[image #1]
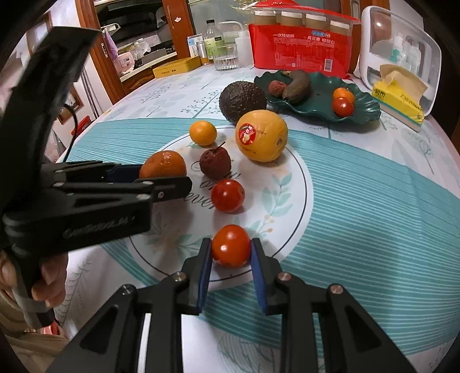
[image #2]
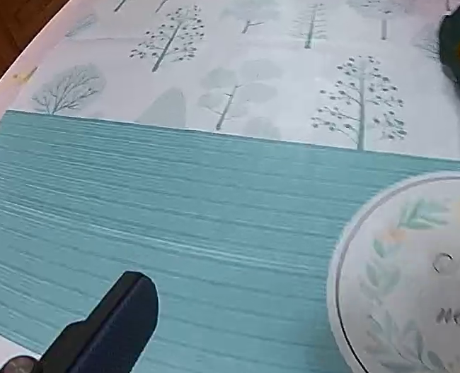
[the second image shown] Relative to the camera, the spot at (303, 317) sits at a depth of 283mm.
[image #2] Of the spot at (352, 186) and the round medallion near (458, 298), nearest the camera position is the round medallion near (458, 298).
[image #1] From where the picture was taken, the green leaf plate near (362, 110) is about 210mm away.
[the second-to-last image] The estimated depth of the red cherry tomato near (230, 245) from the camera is 110mm.
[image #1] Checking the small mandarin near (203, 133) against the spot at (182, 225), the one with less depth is the spot at (182, 225).
